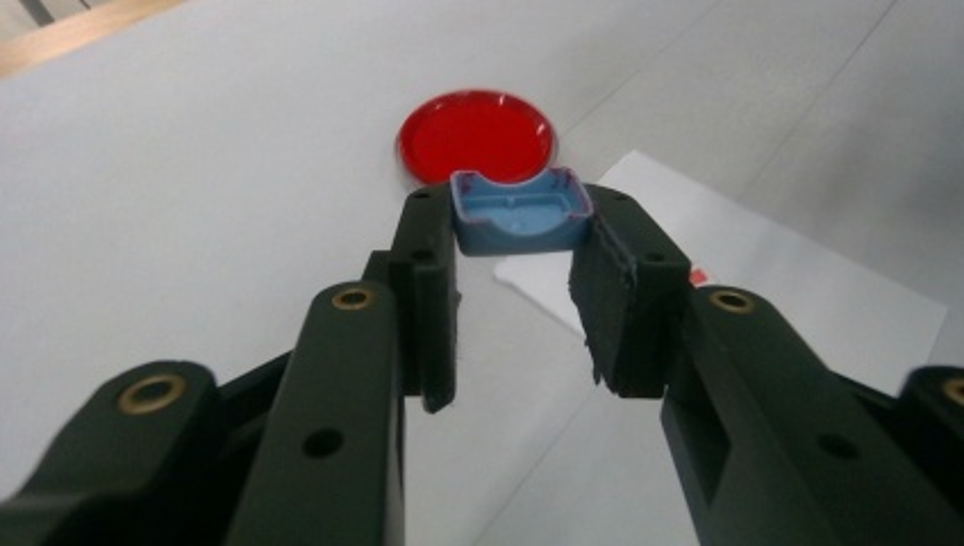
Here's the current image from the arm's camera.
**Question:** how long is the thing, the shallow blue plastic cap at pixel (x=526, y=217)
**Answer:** 23 millimetres

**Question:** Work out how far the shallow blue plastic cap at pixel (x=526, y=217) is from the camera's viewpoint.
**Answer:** 85 millimetres

